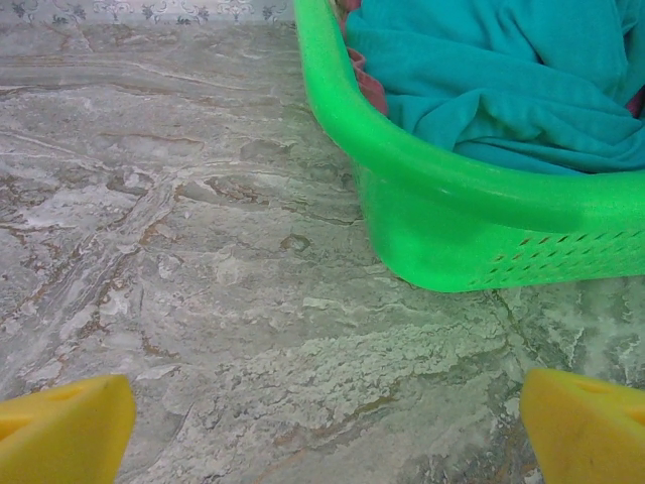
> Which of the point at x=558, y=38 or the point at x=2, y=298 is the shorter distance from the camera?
The point at x=2, y=298
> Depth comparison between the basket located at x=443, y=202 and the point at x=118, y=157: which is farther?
The point at x=118, y=157
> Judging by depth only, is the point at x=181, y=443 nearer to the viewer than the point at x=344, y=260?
Yes
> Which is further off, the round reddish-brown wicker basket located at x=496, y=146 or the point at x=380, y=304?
Round reddish-brown wicker basket not visible
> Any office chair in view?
No
